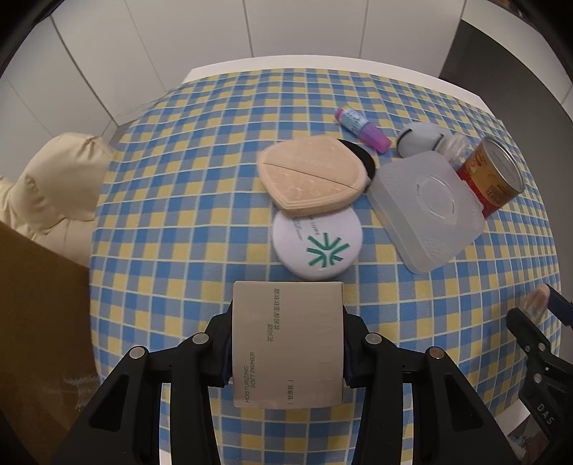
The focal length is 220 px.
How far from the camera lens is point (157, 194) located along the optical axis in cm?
16.9

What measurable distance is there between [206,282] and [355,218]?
4.26 inches

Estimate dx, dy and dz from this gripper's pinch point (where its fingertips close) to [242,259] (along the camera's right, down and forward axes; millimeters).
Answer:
(-28, -23, 16)

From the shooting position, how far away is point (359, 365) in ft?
0.219

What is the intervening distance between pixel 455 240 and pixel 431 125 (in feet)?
0.335

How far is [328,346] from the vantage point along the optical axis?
2.84 inches

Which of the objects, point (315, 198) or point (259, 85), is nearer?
point (315, 198)

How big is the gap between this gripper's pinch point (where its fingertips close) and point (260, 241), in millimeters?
44

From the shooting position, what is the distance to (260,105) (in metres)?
0.200

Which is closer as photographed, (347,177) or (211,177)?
(347,177)

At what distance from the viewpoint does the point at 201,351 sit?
6.9 centimetres

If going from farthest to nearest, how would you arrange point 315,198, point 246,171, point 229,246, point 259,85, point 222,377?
1. point 259,85
2. point 246,171
3. point 229,246
4. point 315,198
5. point 222,377

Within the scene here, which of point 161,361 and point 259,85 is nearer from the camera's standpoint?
point 161,361

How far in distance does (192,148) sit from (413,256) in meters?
0.209

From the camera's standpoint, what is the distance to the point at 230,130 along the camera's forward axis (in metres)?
0.189

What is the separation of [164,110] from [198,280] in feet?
0.736

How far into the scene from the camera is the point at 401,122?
18.8 cm

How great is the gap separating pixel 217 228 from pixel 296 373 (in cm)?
11.7

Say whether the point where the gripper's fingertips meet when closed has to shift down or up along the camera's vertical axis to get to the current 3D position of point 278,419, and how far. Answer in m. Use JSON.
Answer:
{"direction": "down", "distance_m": 0.082}

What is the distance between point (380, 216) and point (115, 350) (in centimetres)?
23.6

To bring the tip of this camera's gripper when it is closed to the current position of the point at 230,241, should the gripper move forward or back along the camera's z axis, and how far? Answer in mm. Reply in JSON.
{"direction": "forward", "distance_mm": 21}

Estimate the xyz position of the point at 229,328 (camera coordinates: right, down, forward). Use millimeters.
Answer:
(-22, 34, 82)

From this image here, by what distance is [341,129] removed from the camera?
0.183 metres

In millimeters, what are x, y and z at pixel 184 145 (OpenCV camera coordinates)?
(-100, -96, 187)

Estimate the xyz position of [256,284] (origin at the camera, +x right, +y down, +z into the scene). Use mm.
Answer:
(-11, 16, 81)

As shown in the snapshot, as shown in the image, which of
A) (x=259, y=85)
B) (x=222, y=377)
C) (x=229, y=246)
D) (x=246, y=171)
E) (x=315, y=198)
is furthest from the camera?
(x=259, y=85)

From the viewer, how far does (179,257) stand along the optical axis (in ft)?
0.490
